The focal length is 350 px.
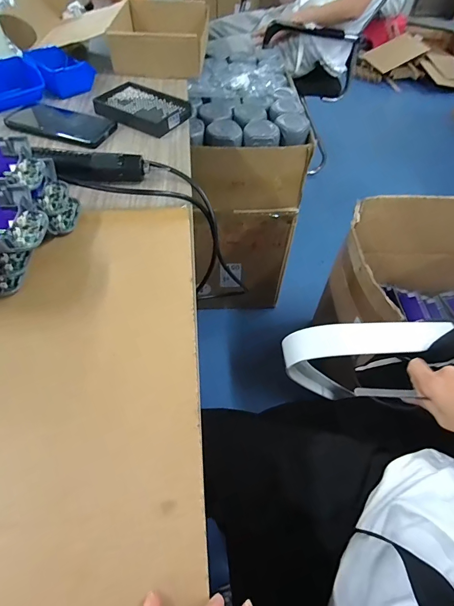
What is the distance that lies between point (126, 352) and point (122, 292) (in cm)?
7.5

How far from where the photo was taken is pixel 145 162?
473mm

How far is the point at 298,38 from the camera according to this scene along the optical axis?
54.66 inches

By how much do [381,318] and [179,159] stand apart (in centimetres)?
48.1

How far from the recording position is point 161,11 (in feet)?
2.532

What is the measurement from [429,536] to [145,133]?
0.613 metres

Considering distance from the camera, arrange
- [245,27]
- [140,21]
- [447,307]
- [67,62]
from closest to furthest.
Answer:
[67,62]
[140,21]
[447,307]
[245,27]

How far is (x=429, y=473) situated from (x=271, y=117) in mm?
823

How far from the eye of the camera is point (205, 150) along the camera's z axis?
790mm

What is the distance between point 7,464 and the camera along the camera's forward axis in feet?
0.846

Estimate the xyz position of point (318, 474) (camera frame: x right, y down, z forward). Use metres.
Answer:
(0.104, 0.194, 0.401)

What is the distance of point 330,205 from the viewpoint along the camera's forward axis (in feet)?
6.268

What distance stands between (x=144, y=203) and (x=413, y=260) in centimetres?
86.8

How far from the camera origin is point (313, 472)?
0.402 metres

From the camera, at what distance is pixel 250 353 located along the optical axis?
1.145 metres

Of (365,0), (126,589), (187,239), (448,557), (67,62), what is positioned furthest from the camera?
(365,0)

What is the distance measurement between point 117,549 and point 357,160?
7.784ft

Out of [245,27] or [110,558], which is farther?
[245,27]

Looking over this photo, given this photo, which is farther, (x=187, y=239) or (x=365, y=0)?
(x=365, y=0)

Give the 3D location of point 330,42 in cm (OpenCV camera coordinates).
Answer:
(41.0, -103.7, 141.1)

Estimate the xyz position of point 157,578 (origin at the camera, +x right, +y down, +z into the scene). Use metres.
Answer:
(-0.044, 0.173, 0.223)

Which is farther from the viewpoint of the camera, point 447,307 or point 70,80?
point 447,307

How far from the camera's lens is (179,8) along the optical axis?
2.497 ft
